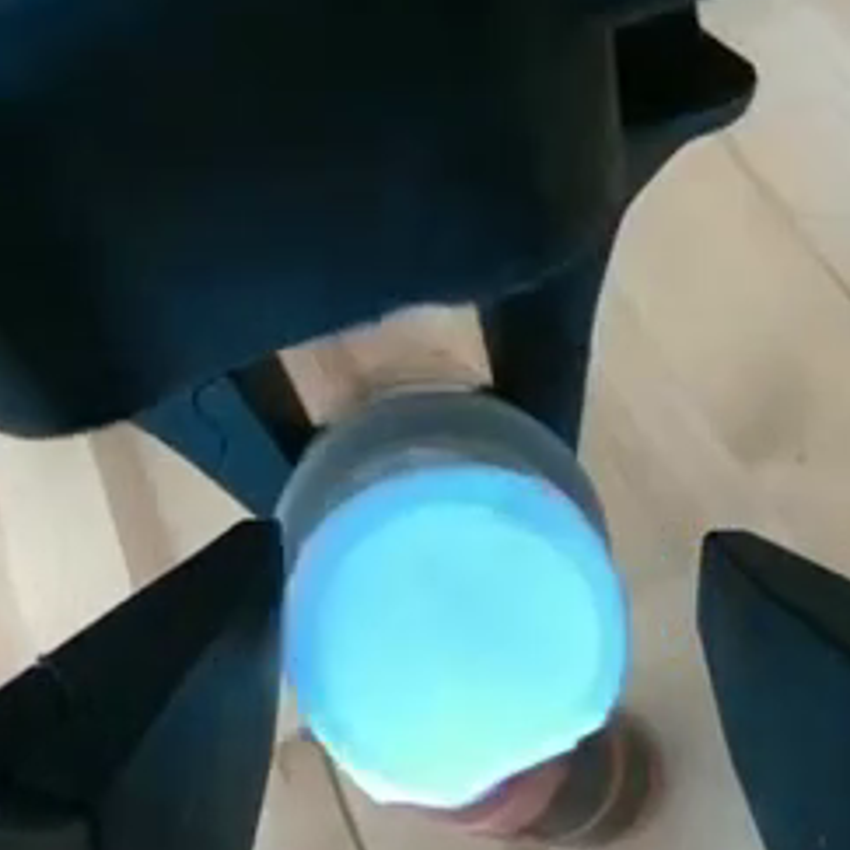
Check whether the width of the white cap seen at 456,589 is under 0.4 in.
nope
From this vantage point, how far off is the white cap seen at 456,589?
8.4 cm.
